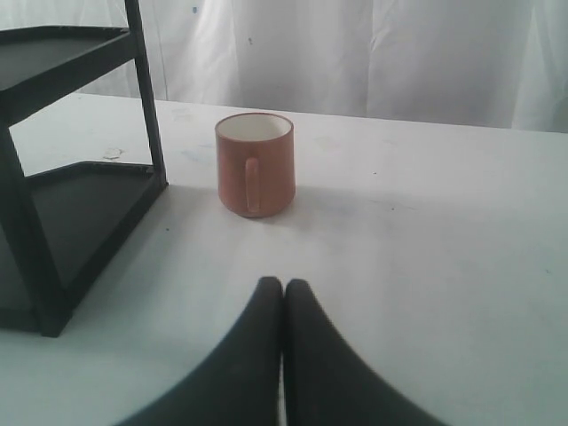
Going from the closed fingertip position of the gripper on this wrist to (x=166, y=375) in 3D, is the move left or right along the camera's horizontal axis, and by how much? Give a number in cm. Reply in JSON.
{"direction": "left", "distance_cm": 7.9}

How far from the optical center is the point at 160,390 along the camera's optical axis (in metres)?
0.292

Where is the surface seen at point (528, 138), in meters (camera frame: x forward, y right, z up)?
(0.651, 0.362, 0.082)

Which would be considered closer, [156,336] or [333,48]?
[156,336]

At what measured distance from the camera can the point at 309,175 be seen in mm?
557

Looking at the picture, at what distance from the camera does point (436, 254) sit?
1.363ft

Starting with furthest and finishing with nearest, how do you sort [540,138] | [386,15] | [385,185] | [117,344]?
1. [386,15]
2. [540,138]
3. [385,185]
4. [117,344]

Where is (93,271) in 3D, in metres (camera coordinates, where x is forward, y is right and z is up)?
(0.381, -0.164, -0.066)

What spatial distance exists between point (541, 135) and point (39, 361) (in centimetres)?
69.4

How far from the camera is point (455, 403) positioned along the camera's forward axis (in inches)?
11.15

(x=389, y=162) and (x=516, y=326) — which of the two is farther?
(x=389, y=162)

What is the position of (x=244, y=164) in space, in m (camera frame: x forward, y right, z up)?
(0.429, -0.038, 0.029)

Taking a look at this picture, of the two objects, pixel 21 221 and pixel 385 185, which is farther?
pixel 385 185

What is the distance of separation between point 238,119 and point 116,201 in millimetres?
160

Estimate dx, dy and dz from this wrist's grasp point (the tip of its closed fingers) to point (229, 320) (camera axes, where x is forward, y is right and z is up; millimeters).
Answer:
(223, -41, -67)

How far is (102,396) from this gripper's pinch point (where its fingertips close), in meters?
0.227

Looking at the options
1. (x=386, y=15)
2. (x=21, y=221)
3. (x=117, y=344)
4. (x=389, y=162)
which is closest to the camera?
(x=21, y=221)

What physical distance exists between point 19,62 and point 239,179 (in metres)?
0.207

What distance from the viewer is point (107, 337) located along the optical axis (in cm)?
33.0

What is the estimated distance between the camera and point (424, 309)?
0.355 m

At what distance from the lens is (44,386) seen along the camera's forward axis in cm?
29.4

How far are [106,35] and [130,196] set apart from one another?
167mm

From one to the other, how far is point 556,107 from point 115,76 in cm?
82.9

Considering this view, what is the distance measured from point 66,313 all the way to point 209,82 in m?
0.611

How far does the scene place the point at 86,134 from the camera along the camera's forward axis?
672 millimetres

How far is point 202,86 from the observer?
87.4 centimetres

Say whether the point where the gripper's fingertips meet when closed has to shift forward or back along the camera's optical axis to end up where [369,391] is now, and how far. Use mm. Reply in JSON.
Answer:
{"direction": "back", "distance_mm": 51}
